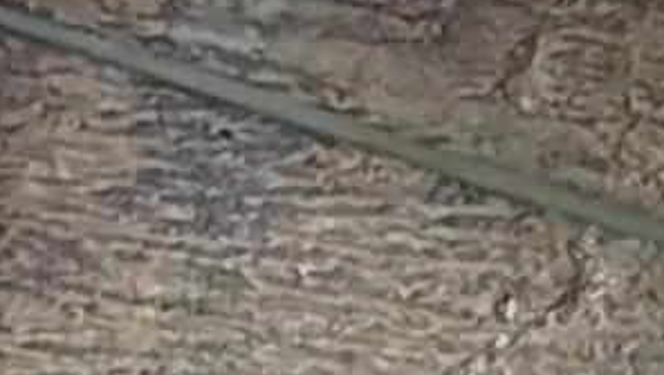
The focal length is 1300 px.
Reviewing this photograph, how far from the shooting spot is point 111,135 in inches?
24.17

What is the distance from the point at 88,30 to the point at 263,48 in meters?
0.085

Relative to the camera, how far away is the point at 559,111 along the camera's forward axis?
2.006 ft

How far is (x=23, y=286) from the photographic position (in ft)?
1.949

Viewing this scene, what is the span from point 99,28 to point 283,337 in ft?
0.577

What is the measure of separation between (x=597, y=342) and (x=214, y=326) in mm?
172

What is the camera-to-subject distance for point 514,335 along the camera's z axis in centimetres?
58.1

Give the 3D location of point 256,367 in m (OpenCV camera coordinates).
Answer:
(-0.034, 0.080, 0.579)

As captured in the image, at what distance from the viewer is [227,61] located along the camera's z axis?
62.1cm

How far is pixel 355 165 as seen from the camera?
60.6 centimetres

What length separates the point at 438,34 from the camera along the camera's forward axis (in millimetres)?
623

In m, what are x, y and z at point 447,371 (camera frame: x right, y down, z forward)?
(0.051, 0.082, 0.576)

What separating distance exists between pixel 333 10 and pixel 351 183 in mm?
87

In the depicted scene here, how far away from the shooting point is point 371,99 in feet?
2.016

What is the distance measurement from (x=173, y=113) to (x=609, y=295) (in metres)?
0.219

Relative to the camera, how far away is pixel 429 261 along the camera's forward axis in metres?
0.592

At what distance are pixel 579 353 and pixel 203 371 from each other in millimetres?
168

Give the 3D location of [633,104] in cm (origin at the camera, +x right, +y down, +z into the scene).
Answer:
(14.2, -3.9, 61.1)
